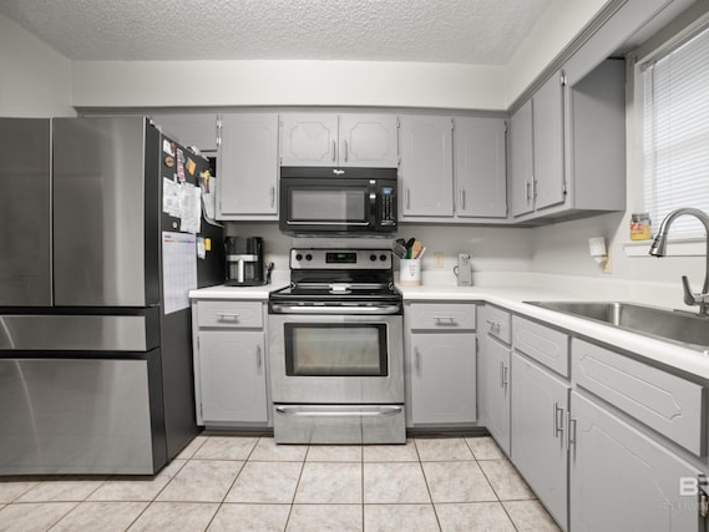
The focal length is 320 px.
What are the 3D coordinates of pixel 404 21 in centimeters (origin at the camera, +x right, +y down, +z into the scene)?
(30, -148, 193)

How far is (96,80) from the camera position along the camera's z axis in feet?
7.82

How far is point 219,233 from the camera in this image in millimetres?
2472

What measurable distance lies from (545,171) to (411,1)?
122 centimetres

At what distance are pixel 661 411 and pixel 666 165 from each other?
4.23 ft

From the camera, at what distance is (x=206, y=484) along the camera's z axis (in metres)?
1.63

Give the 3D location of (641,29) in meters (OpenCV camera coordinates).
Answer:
(1.20, -0.99, 1.30)

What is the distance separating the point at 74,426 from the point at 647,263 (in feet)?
9.59

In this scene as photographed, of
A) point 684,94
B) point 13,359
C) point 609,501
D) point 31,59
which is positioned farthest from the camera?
point 31,59

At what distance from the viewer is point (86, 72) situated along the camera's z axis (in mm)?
2385

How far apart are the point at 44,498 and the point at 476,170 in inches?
121

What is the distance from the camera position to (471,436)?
1994 mm

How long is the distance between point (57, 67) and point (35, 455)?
2.46m

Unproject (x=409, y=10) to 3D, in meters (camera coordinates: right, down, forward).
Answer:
(0.32, -1.47, 1.84)

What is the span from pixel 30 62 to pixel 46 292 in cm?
162

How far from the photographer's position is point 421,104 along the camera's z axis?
7.56ft

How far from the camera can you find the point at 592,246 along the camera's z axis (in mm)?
1750

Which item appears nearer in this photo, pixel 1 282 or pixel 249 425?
pixel 1 282

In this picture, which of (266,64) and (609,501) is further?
(266,64)

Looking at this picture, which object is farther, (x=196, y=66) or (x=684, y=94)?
(x=196, y=66)

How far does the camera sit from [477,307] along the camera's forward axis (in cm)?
193

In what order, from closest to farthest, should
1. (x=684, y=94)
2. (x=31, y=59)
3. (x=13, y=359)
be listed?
(x=684, y=94) → (x=13, y=359) → (x=31, y=59)

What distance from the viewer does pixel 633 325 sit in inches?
56.8
